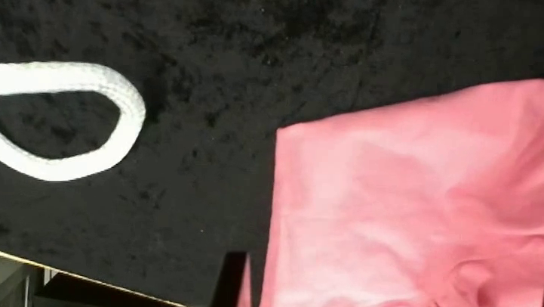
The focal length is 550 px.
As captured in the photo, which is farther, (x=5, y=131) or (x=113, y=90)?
(x=5, y=131)

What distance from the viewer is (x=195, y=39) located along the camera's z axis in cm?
32.5

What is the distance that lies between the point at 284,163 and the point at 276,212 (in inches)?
1.26

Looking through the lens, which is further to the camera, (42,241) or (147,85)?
(42,241)

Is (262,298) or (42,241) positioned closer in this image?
(262,298)

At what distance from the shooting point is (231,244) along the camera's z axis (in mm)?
371

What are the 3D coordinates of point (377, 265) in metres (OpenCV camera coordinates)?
(0.063, 0.066, 0.321)

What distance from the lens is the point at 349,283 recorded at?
328 mm

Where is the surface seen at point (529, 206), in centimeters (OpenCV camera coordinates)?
(13.5, 2.8, 28.4)

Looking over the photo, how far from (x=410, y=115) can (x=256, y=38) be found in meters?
0.096

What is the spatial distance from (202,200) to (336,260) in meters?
0.097

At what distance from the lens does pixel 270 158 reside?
341mm

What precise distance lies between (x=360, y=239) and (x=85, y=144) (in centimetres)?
18.7

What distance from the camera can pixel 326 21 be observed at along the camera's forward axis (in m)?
0.304

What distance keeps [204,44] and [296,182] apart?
0.095 m

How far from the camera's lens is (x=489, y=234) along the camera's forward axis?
30.2cm

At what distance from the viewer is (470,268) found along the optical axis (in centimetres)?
30.9

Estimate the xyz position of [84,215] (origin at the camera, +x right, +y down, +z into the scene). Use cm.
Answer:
(-13.0, 4.3, 38.6)

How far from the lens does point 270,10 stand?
0.309 metres

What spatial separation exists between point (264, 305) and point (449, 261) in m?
0.122

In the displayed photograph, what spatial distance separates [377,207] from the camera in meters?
0.312

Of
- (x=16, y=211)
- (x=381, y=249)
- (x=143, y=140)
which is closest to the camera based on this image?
(x=381, y=249)

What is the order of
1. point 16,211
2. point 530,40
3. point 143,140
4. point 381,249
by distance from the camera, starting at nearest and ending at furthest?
point 530,40, point 381,249, point 143,140, point 16,211
